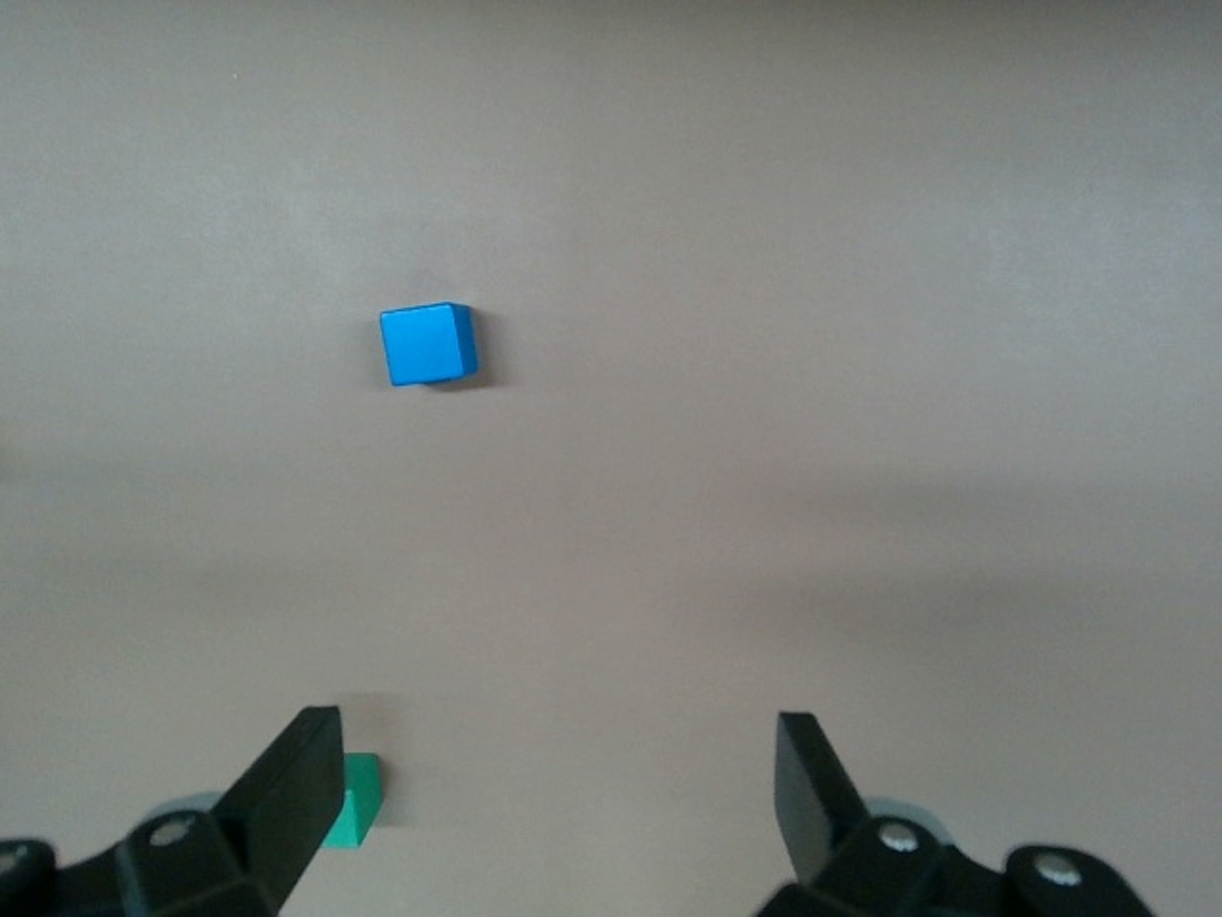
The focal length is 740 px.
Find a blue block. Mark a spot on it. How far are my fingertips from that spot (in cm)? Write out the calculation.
Where the fingertips would meet: pixel (567, 730), depth ≈ 16.4 cm
Blue block: pixel (424, 344), depth ≈ 48.4 cm
Ahead = object depth - fingertip depth = 48.4 - 16.4 = 32.0 cm
Right of the fingertips ≈ -11.4 cm
Down from the fingertips ≈ -13.6 cm
Total distance = √(ahead² + right² + down²) = √(32.0² + (-11.4)² + (-13.6)²) = 36.6 cm
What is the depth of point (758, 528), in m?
0.544
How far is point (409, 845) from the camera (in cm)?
59.9
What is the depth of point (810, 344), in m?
0.520
